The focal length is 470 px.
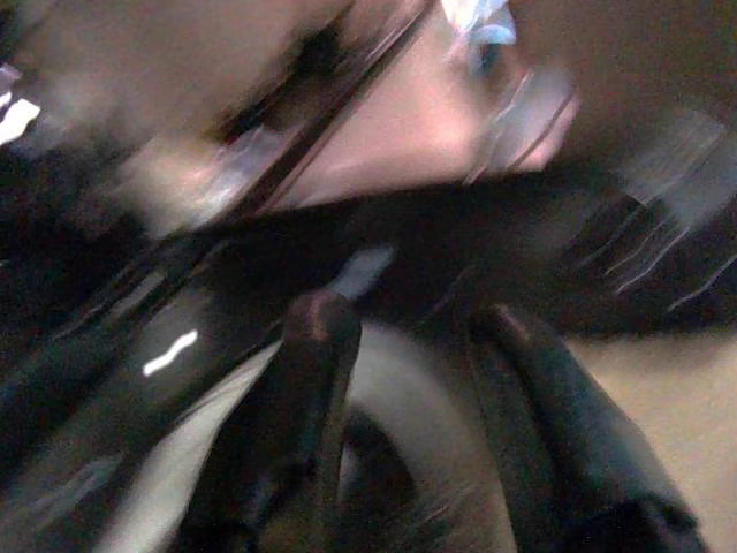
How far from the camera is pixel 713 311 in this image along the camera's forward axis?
214 millimetres

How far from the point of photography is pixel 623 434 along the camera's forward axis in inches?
2.47

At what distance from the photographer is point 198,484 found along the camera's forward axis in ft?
0.204

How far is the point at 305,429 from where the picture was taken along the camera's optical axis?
6.4cm

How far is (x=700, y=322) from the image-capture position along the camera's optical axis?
215 mm

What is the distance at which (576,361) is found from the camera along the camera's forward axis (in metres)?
0.075

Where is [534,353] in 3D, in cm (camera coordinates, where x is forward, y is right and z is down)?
(7.6, 2.6, 1.3)

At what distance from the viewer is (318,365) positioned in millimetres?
74

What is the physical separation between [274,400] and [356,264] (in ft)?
1.009

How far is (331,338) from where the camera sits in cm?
8.1

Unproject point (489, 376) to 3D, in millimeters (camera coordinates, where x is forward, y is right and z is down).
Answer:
(86, 22, 18)

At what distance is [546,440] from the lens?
0.212ft

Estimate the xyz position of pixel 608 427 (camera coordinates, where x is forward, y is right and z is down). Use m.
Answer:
(0.063, 0.032, 0.021)

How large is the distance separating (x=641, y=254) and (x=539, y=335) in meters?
0.196
